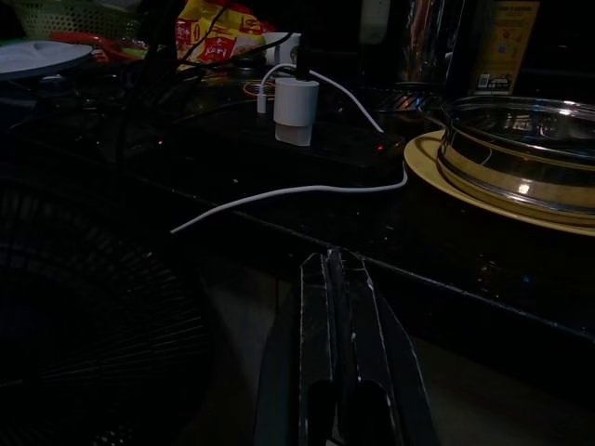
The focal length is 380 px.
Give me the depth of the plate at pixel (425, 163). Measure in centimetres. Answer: It's roughly 30.8 centimetres from the lens.
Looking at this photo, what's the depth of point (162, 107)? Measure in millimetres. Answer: Its depth is about 460 millimetres.
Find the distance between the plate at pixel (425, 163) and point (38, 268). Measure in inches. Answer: 12.1 inches
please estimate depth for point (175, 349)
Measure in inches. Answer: I'd say 12.6 inches.
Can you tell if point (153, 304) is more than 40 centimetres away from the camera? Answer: no
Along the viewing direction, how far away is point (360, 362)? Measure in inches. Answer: 2.7 inches from the camera.
